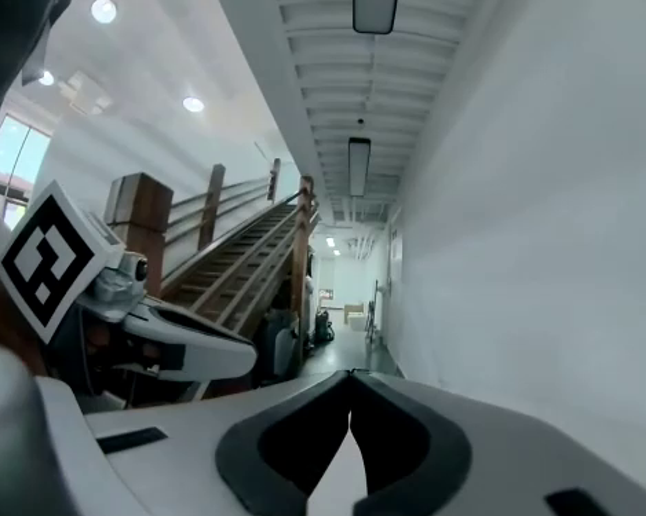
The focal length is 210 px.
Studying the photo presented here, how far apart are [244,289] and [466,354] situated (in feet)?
4.52

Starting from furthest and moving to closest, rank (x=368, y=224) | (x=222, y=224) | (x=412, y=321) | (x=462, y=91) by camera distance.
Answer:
(x=368, y=224) → (x=222, y=224) → (x=412, y=321) → (x=462, y=91)

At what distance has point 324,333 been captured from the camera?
3.53 meters

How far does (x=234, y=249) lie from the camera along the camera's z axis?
264.2 cm

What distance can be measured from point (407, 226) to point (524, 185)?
1.94m

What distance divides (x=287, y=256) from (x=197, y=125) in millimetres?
2247

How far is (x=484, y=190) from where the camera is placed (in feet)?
2.67

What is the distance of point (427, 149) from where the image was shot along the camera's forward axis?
66.41 inches

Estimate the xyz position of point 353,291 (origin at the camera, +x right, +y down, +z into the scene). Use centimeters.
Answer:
(61.0, 67.7, 413.1)

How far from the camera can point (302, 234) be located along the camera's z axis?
259.8 centimetres

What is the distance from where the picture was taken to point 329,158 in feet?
8.68

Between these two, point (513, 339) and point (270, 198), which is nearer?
point (513, 339)

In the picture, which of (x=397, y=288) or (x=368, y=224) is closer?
(x=397, y=288)

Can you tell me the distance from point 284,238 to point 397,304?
5.811 feet

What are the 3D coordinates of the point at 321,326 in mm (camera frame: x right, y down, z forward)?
(-41, 1212, 3539)

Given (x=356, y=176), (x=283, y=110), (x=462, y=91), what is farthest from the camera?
(x=356, y=176)

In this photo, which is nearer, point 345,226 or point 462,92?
point 462,92

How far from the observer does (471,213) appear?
0.94m

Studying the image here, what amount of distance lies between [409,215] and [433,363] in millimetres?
1727

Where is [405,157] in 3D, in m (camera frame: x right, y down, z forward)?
(1.038, -1.322, 2.391)

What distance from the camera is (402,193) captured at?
9.051 feet

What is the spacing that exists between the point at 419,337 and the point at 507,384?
119.6 cm

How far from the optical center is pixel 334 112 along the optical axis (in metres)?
1.81
